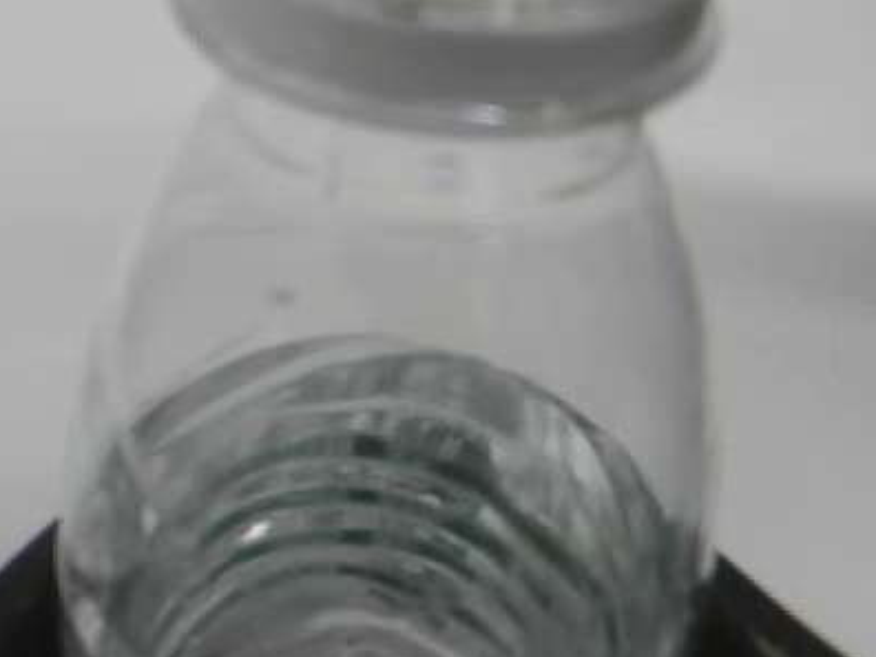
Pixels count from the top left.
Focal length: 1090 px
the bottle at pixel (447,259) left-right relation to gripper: Right
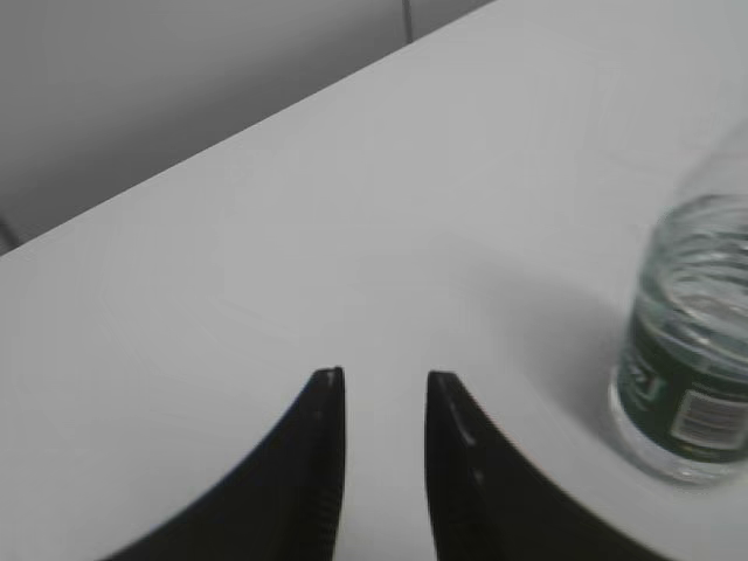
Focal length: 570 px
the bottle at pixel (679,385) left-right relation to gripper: Right
